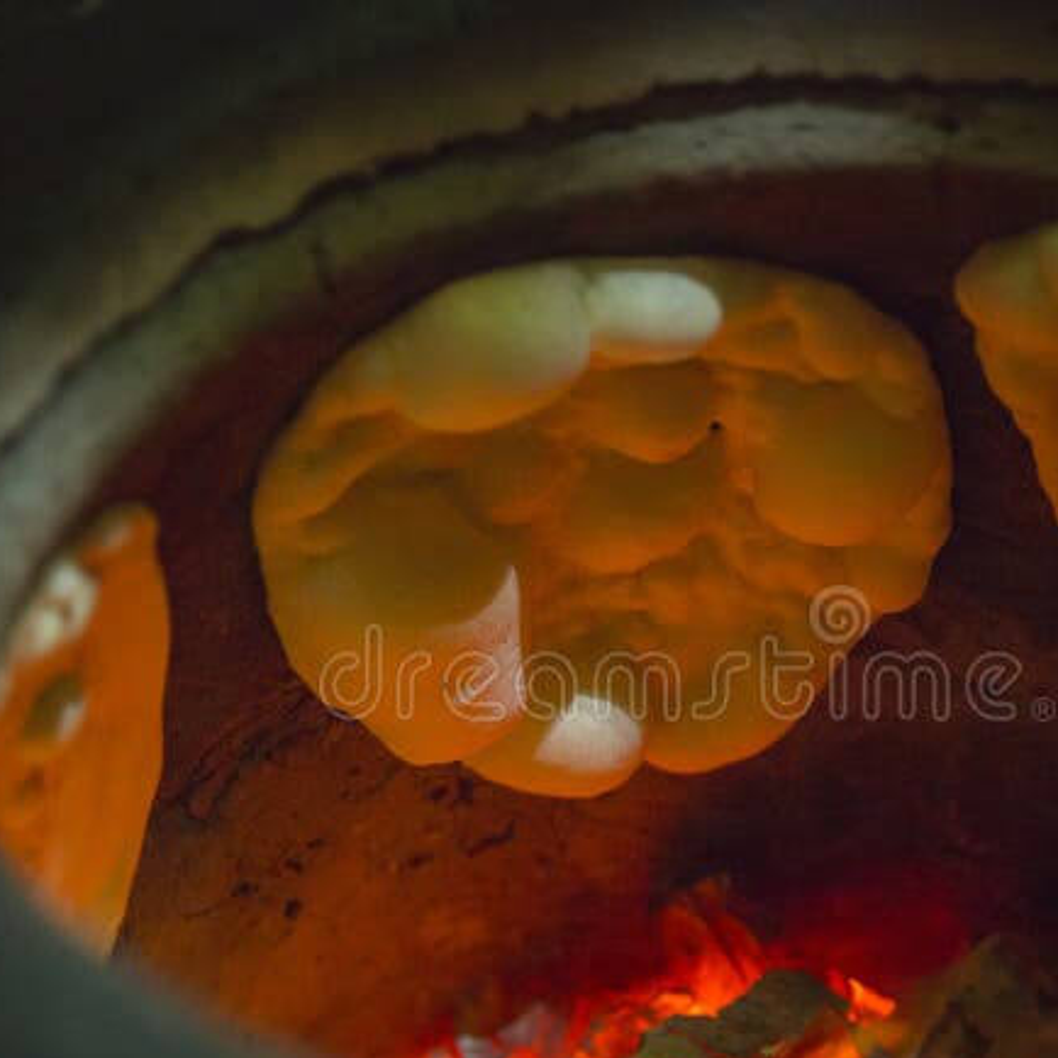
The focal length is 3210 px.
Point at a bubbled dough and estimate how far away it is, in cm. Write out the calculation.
Position in the image: (596, 513)
Edges: (269, 610), (942, 410)
Size in pixels = sqrt((942 - 269)^2 + (610 - 410)^2) = 702 px
Actual size: about 24.0 cm
Depth = focal length * actual size / size in pixels = 3210 * 24.0 / 702 = 109.7 cm
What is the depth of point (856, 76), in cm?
101.4
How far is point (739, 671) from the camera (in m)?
1.196
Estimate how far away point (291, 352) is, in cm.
101.3
